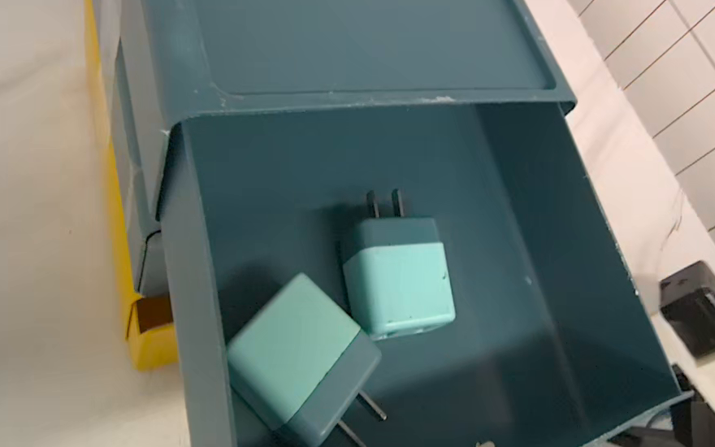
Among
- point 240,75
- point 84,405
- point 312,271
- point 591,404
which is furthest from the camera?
point 84,405

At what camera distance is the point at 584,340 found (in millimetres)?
269

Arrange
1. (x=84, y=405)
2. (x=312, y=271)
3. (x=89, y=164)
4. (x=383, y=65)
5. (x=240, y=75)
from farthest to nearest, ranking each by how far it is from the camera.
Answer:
(x=89, y=164)
(x=84, y=405)
(x=312, y=271)
(x=383, y=65)
(x=240, y=75)

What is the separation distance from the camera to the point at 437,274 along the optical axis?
23.5 centimetres

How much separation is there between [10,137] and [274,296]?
26.3 cm

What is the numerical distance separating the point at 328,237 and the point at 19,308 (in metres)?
0.202

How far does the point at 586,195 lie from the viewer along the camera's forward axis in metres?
0.257

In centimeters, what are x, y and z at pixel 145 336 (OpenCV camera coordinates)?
(-10.6, 5.2, 30.3)

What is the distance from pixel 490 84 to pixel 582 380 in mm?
144

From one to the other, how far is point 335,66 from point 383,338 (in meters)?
0.109

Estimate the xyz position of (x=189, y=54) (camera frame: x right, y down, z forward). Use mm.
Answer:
(-53, -51, 177)

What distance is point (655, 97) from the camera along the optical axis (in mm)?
742

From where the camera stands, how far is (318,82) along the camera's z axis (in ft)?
0.644

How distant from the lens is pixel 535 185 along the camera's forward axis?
28.3cm

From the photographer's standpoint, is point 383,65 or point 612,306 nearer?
point 383,65

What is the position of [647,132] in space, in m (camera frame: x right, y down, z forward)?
(0.393, -0.115, 0.692)

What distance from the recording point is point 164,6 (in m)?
0.182

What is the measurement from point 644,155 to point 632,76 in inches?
6.52

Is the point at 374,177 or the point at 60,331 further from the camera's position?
the point at 60,331

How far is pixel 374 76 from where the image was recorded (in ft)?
0.684

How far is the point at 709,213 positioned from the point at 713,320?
21.97 inches

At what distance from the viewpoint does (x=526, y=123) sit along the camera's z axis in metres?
0.282

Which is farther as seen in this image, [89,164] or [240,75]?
[89,164]
